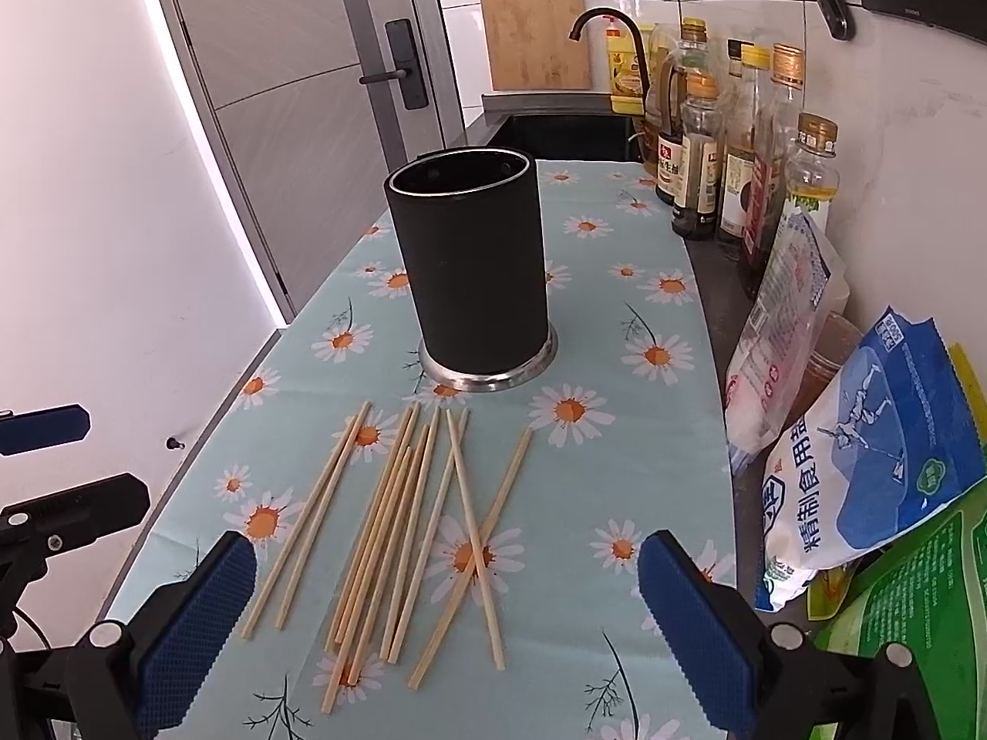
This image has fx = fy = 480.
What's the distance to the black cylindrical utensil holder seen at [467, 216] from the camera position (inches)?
10.9
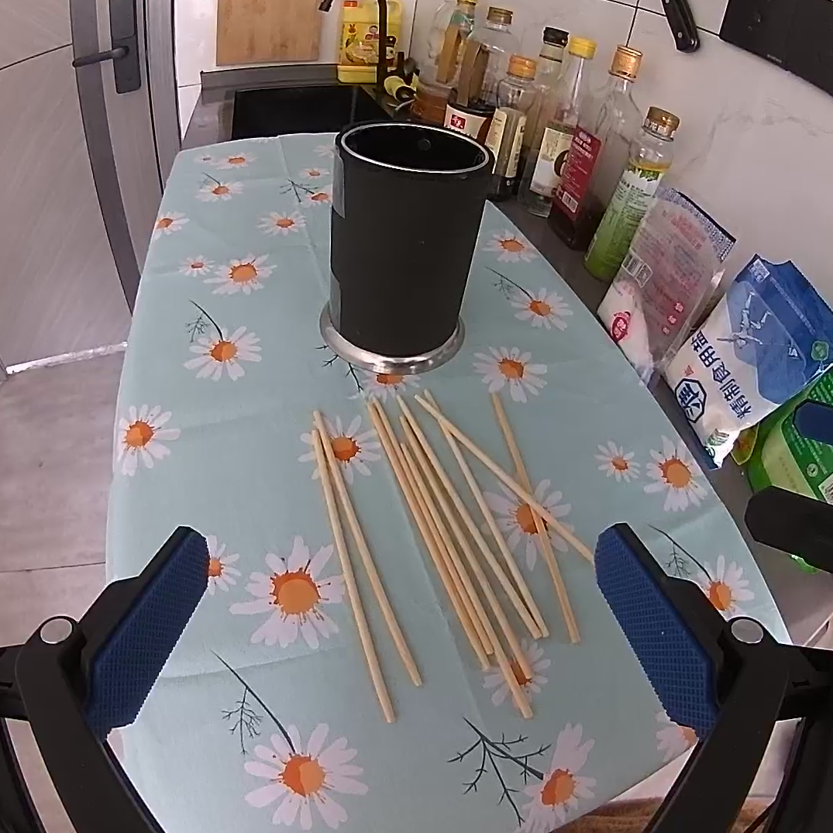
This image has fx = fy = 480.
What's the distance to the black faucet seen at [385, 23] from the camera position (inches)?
32.6
